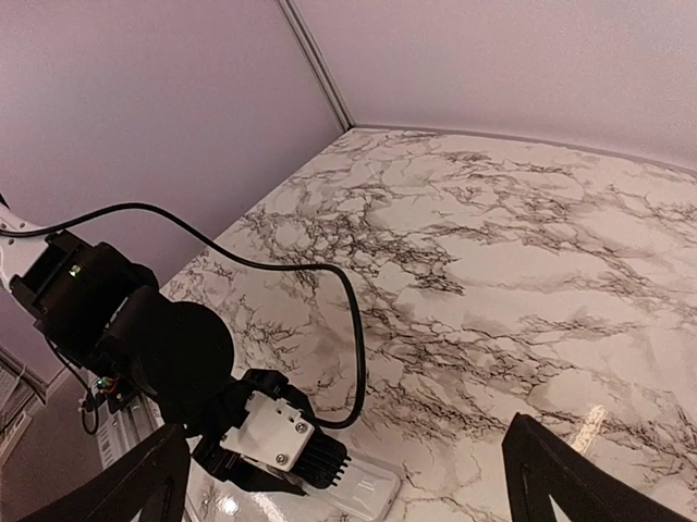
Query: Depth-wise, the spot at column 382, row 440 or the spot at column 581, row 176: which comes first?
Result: The spot at column 382, row 440
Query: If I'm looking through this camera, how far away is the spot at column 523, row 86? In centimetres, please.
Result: About 51.9cm
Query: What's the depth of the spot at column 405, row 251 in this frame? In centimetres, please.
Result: About 49.3cm
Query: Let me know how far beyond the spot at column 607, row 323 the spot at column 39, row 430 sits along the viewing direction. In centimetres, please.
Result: About 26.3cm
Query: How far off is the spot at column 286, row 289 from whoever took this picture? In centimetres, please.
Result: About 54.4cm
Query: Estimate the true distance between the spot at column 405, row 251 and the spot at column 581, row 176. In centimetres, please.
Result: About 27.6cm
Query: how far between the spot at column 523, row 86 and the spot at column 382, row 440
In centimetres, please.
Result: About 55.7cm
